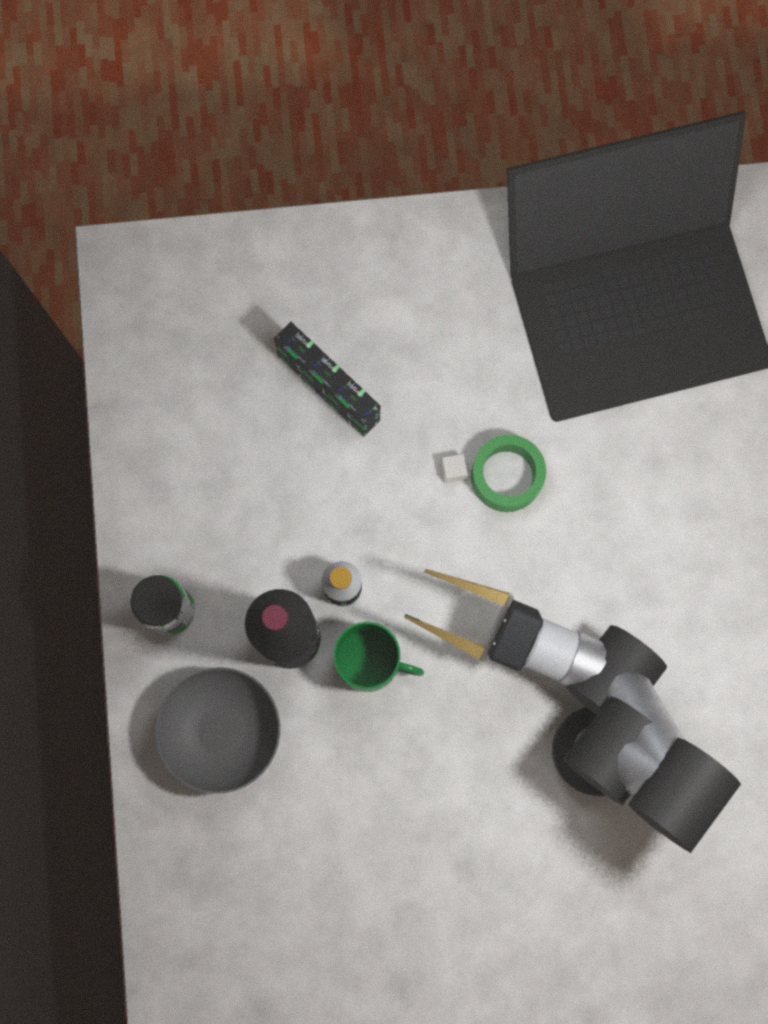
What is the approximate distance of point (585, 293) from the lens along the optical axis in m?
2.03

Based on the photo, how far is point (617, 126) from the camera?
112.04 inches

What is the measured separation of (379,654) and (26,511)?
2.063 feet

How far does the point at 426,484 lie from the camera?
1994 millimetres

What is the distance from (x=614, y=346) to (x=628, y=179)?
0.24 meters

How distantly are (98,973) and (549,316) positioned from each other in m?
1.35

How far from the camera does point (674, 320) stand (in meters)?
2.03

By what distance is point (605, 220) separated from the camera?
1.98 metres

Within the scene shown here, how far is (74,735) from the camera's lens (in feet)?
7.66

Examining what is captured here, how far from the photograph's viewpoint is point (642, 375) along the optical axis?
201.2cm

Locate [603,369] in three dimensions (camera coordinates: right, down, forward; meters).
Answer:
(0.325, -0.211, 2.013)

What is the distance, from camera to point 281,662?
1804 mm

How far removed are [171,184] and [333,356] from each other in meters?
0.98

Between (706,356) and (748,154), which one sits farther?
(748,154)

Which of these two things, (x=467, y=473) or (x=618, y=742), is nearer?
(x=618, y=742)

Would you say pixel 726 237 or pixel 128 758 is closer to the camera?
pixel 128 758

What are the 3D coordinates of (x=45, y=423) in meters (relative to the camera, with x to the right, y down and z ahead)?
(-0.585, -0.153, 2.348)

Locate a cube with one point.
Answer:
[454, 468]
